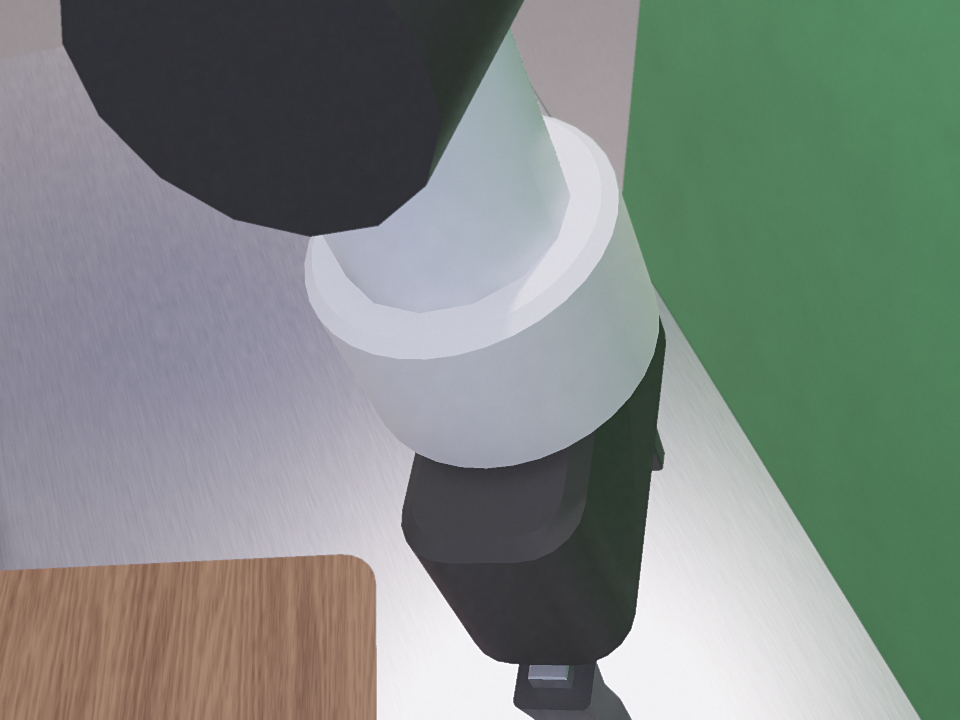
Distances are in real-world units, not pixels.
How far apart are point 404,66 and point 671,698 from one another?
0.36 metres

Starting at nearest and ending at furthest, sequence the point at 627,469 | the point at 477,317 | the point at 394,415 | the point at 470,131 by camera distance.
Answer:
the point at 470,131
the point at 477,317
the point at 394,415
the point at 627,469

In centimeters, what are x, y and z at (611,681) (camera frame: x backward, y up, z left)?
(-53.3, -12.1, -4.9)

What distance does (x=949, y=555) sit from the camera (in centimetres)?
73.5

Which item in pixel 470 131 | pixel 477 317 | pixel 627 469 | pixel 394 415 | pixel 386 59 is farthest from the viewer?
pixel 627 469

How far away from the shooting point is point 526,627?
337 millimetres

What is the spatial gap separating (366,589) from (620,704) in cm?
18.6

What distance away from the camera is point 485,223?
0.28 m

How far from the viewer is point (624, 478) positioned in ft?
1.15

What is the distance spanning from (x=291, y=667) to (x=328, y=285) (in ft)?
0.87

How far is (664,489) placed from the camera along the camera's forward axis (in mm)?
590

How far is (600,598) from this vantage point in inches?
13.10

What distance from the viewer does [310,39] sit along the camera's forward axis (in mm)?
224

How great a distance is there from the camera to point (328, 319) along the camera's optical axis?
0.31 metres

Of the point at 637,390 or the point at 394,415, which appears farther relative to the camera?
the point at 637,390

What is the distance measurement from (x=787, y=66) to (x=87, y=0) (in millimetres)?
584

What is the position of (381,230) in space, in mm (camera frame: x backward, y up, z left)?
(-277, 25, 19)

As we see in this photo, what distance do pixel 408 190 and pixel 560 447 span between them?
0.311ft

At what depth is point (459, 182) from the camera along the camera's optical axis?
27.0 centimetres

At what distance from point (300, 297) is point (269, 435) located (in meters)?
0.08

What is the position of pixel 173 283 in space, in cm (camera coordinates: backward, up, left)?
(-67.0, 3.6, 14.5)

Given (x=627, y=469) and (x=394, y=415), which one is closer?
(x=394, y=415)

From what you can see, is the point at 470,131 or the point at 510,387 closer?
the point at 470,131
